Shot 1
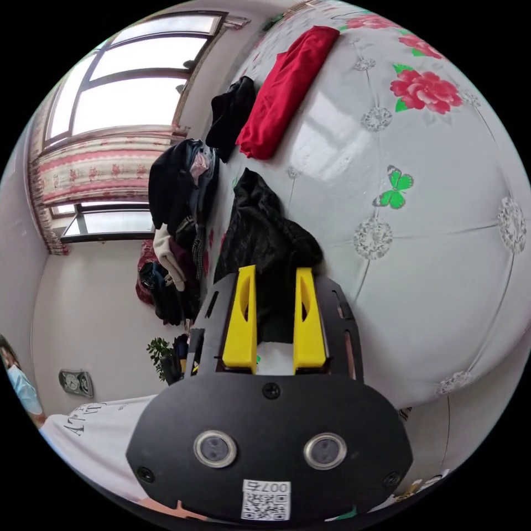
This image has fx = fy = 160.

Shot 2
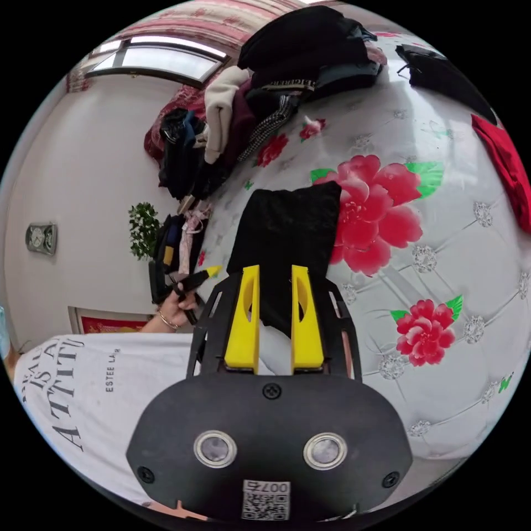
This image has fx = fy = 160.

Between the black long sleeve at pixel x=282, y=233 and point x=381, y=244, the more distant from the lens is the black long sleeve at pixel x=282, y=233.
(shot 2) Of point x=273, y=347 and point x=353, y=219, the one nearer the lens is point x=353, y=219.
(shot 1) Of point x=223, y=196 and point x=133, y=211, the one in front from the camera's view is point x=223, y=196.
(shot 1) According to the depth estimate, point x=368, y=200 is 10.5 cm from the camera.
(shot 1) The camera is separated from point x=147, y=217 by 160.3 cm.
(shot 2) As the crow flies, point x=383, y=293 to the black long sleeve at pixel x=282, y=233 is 20.6 cm.
